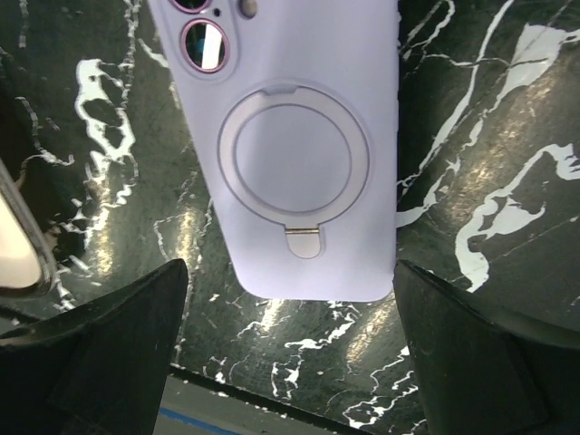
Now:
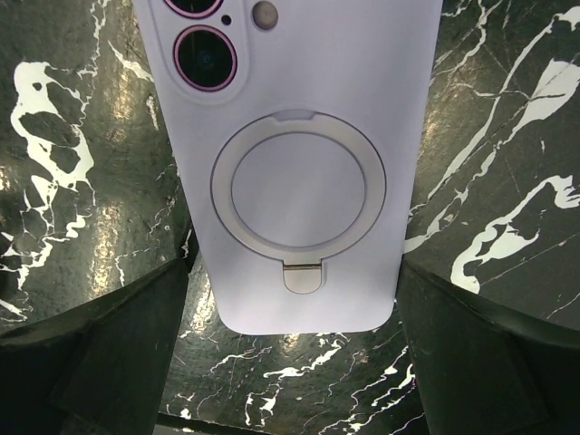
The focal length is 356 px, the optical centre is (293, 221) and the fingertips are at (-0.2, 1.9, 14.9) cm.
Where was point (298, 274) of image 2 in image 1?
[299, 238]
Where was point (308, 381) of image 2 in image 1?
[327, 356]
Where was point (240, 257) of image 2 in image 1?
[249, 221]
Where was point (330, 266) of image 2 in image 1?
[327, 232]
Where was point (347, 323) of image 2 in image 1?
[351, 291]
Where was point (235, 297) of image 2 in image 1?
[248, 261]
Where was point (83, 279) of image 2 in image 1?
[131, 241]
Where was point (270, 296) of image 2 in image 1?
[277, 260]
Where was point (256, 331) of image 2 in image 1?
[269, 294]
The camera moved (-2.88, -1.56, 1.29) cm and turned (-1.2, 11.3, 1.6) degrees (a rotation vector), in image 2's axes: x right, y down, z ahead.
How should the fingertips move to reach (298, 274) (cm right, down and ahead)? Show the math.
In image 1: (299, 238)
Lens distortion: small
With the camera's turn undone = (299, 238) rotated by (1.2, -11.3, -1.6) degrees = (228, 232)
Disparity in x = 228 − 298 = -70 px
Pixels from centre = 228 − 293 = -65 px
Depth = (focal length × move right − pixels from centre × move ahead) ÷ disparity = (356 × (-2.88) − (-65) × 1.29) ÷ (-70) = (-1025.28 − (-83.85)) ÷ (-70) = -941.43 ÷ (-70) = 13.4 cm
Right of the camera = (x − centre x) × depth ÷ focal length = (298 − 293) × 13.4 ÷ 356 = 0.2 cm
Down from the camera = (y − centre y) × depth ÷ focal length = (274 − 221) × 13.4 ÷ 356 = 2.0 cm
From the fingertips = (right, down, depth) − fingertips = (0.2, 2.0, 13.4) − (-0.2, 1.9, 14.9) = (0.4, 0.1, -1.5) cm
If I closed now, would that point be between the fingertips? maybe
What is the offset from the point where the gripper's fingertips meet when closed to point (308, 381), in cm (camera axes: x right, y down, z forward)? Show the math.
In image 1: (327, 356)
Lens distortion: small
With the camera's turn undone = (327, 356) rotated by (1.2, -11.3, -1.6) degrees = (260, 347)
Disparity in x = 260 − 308 = -48 px
Pixels from centre = 260 − 293 = -33 px
Depth = (focal length × move right − pixels from centre × move ahead) ÷ disparity = (356 × (-2.88) − (-33) × 1.29) ÷ (-48) = (-1025.28 − (-42.57)) ÷ (-48) = -982.71 ÷ (-48) = 20.5 cm
Right of the camera = (x − centre x) × depth ÷ focal length = (308 − 293) × 20.5 ÷ 356 = 0.9 cm
Down from the camera = (y − centre y) × depth ÷ focal length = (381 − 221) × 20.5 ÷ 356 = 9.2 cm
From the fingertips = (right, down, depth) − fingertips = (0.9, 9.2, 20.5) − (-0.2, 1.9, 14.9) = (1.1, 7.3, 5.6) cm
If I closed now, would that point be between the fingertips? no
